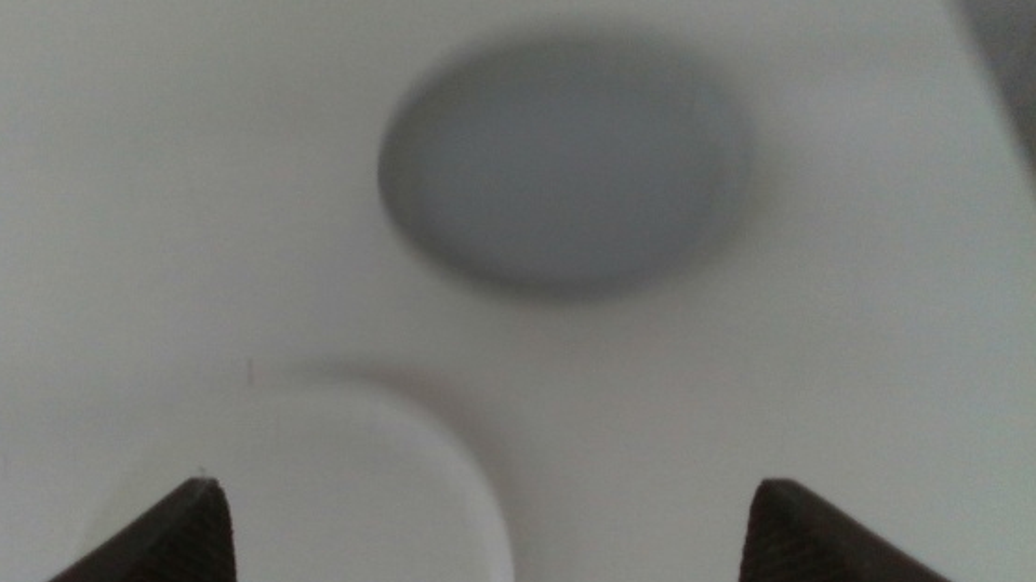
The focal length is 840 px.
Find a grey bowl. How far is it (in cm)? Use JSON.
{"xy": [562, 162], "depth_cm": 43.8}
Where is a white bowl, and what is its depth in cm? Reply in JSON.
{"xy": [358, 532], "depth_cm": 35.7}
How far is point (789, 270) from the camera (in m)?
0.386
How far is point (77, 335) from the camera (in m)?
0.432
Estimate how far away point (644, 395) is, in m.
0.369
